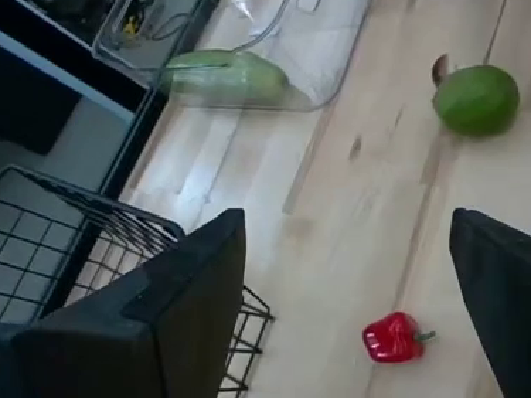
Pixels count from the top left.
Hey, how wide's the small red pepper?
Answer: 1.3 inches
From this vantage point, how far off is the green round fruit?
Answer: 11.4 inches
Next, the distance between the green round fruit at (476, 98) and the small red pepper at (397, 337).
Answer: 6.0 inches
